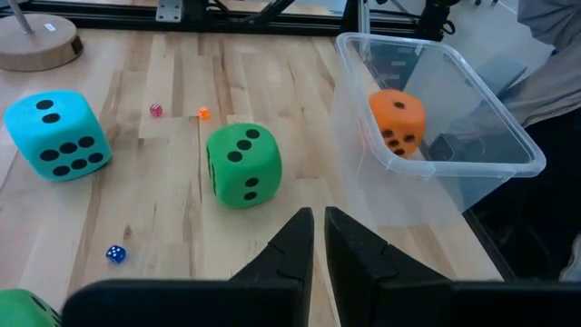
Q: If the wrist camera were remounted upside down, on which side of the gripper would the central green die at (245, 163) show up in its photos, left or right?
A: Right
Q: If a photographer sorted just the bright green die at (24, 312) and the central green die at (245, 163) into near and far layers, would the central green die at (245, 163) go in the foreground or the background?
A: The background
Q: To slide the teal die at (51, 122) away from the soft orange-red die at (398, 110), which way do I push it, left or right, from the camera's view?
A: Left
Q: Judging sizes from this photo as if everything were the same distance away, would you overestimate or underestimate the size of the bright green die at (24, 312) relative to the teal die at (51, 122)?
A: Overestimate
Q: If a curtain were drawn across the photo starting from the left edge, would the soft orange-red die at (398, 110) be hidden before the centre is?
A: No
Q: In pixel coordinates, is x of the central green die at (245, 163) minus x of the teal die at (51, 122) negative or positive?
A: Positive
